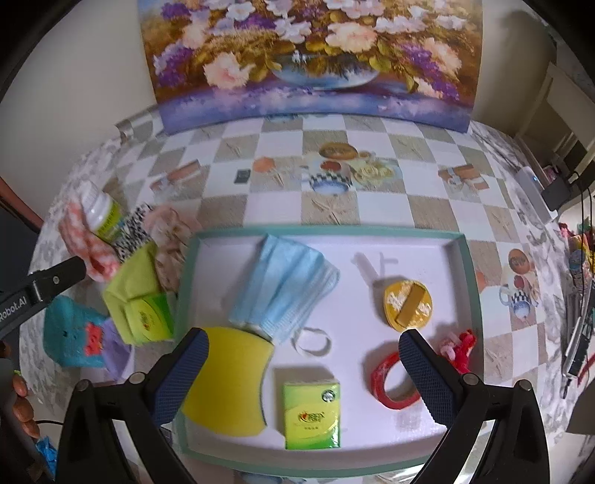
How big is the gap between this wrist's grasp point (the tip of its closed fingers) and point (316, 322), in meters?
0.08

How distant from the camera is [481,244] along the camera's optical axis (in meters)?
0.23

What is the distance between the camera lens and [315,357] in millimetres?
194

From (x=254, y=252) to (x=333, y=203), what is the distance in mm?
105

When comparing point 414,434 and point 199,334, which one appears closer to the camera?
point 199,334

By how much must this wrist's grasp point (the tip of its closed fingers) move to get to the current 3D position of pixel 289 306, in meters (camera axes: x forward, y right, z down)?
(0.065, -0.011, 0.002)

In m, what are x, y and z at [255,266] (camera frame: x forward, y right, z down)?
(0.204, -0.042, 0.004)

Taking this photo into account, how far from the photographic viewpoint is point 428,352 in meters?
0.08

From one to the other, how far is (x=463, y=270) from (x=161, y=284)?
33.0 cm

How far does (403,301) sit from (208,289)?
19.2cm

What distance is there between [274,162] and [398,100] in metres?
0.24

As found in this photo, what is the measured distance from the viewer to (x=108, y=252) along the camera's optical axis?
0.744ft

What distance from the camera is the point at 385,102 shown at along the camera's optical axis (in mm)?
293

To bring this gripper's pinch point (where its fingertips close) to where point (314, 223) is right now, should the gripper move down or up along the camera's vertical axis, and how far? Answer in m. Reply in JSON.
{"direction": "up", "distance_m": 0.079}

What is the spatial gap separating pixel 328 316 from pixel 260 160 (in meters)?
0.22

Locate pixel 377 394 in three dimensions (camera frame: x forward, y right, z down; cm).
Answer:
(16.5, 6.6, 11.3)

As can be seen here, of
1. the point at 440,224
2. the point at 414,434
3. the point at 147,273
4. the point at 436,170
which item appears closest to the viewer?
the point at 414,434

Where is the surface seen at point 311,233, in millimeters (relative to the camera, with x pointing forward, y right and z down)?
(219, 9, -28)

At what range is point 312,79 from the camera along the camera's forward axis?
274 millimetres

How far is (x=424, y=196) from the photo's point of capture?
253mm

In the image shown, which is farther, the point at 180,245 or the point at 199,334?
the point at 180,245

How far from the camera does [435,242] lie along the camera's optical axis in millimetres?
221

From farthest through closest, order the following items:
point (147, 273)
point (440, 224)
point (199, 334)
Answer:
point (440, 224)
point (147, 273)
point (199, 334)

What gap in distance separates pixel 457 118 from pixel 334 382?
46.0cm

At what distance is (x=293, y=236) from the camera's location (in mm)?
222

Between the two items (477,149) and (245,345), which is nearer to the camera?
(245,345)

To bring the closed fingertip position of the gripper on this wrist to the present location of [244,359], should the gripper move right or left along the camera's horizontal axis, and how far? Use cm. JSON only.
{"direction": "left", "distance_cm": 4.7}
